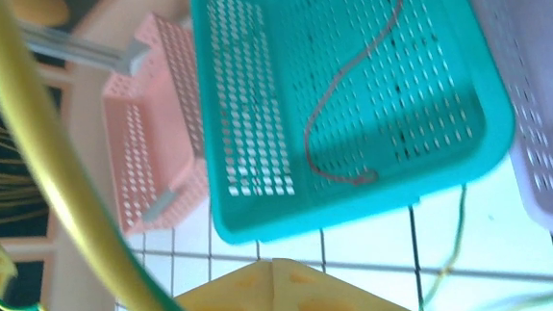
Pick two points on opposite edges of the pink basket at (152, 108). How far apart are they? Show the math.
True size ≈ 32.0 cm
Opposite edges: (143, 23), (164, 227)
Size in pixels = √((164 - 143)² + (227 - 23)²) = 205 px
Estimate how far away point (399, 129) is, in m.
0.347
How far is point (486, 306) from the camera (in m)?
0.280
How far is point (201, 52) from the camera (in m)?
0.420
